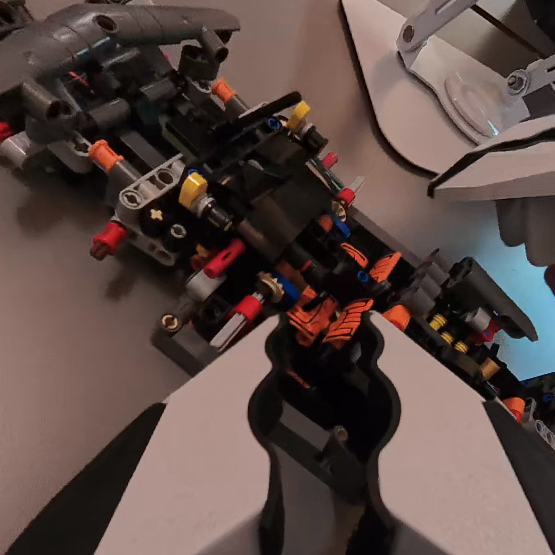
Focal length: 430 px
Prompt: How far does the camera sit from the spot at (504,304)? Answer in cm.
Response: 16.8 cm

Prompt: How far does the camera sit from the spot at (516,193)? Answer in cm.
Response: 18.5 cm

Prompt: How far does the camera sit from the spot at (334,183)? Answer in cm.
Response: 17.7 cm

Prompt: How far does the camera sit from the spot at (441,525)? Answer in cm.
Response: 5.9 cm

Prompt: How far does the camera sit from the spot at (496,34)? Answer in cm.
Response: 51.7 cm

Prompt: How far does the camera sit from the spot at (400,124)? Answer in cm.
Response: 30.9 cm

